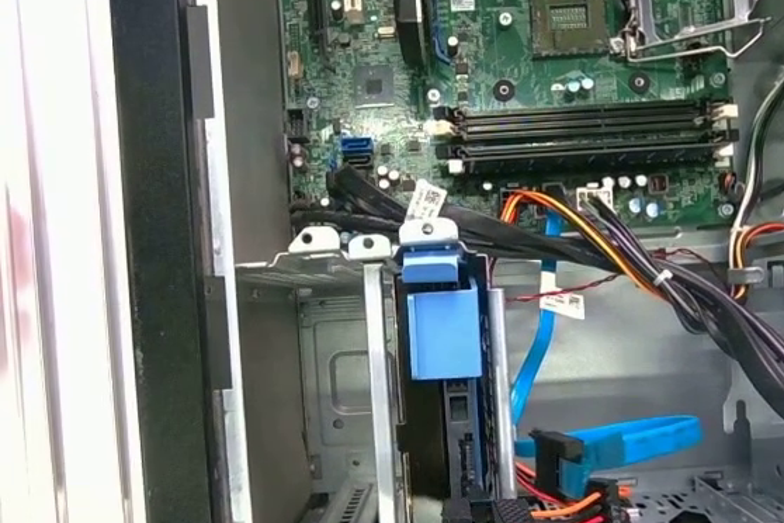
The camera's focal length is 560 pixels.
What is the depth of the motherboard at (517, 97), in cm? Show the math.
Real span: about 24.1 cm
Edges: (285, 97), (727, 97)
Apparent span = 727 - 285 = 442 px
Depth = focal length * real span / apparent span = 560 * 24.1 / 442 = 30.5 cm
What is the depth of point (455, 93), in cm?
30.6
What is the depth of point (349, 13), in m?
0.29
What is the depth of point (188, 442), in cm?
15.0
